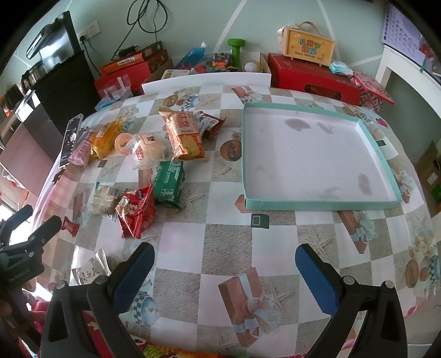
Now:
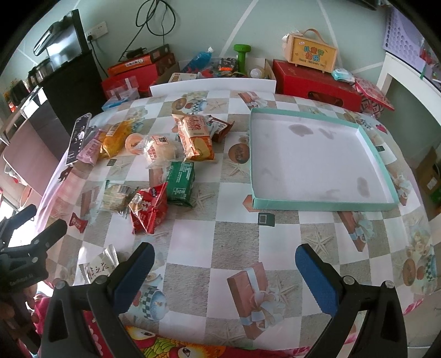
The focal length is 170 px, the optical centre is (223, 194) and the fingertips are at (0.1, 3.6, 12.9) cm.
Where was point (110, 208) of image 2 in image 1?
[99, 211]
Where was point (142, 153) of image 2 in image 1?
[131, 153]
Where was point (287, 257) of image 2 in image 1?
[283, 261]
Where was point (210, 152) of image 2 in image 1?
[199, 150]
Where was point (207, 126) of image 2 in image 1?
[197, 122]
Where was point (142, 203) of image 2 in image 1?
[129, 206]
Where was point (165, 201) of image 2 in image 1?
[152, 204]
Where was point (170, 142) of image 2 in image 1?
[159, 141]
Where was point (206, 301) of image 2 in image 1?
[197, 307]
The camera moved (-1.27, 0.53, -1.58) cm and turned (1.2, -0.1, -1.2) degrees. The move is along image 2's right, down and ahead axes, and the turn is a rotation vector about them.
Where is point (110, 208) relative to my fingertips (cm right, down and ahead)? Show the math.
Same point in image 1: (99, 211)
Lens distortion: too large to triangulate
Depth by eye ~ 23.7 cm
Right of the camera ~ -18.9 cm
Down from the camera ~ 2.3 cm
From the fingertips = (right, down, depth) - fingertips = (-18.9, 2.3, 23.7) - (0.1, 3.6, 12.9) = (-19.0, -1.3, 10.8) cm
Between the fingers? no
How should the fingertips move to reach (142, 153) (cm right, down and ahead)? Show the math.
Same point in image 1: (131, 153)
Lens distortion: too large to triangulate
Depth by eye ~ 29.0 cm
Right of the camera ~ -15.4 cm
Down from the camera ~ -7.7 cm
From the fingertips = (right, down, depth) - fingertips = (-15.4, -7.7, 29.0) - (0.1, 3.6, 12.9) = (-15.5, -11.3, 16.1) cm
Between the fingers? no
